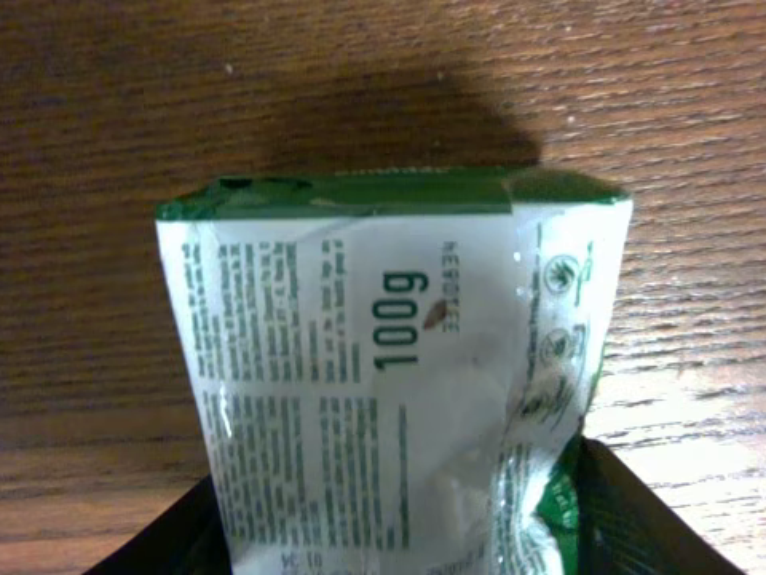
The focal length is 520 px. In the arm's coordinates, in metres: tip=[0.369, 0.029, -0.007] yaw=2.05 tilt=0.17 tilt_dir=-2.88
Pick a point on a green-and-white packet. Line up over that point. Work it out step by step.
Green-and-white packet: at (393, 296)
Where the gripper would land: (392, 464)
Gap right in the image ≈ -0.001 m
Gap up in the image ≈ 0.042 m
Image right, in the arm's axes = (cos(yaw), sin(yaw)) = (cos(2.05), sin(2.05)) = (-0.461, 0.887)
Image up, in the arm's axes = (-sin(yaw), cos(yaw)) = (-0.887, -0.461)
Move = gap right · image right + gap up · image up = -0.001 · (-0.461, 0.887) + 0.042 · (-0.887, -0.461) = (-0.037, -0.020) m
Goal = tip + move = (0.369, 0.029) + (-0.037, -0.020) = (0.332, 0.009) m
Distance to move = √((-0.037)² + (-0.020)²) = 0.042 m
Lined up before the move (within 0.02 m)? 0.042 ≥ 0.02, so no
